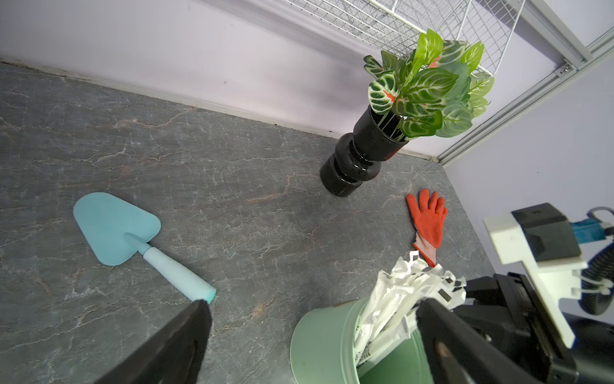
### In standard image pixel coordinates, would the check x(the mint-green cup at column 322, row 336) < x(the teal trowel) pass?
no

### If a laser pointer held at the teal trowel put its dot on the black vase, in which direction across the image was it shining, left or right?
right

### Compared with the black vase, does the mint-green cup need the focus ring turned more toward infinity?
no

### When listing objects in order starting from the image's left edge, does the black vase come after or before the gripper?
after

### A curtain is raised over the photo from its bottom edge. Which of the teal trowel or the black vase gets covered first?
the teal trowel

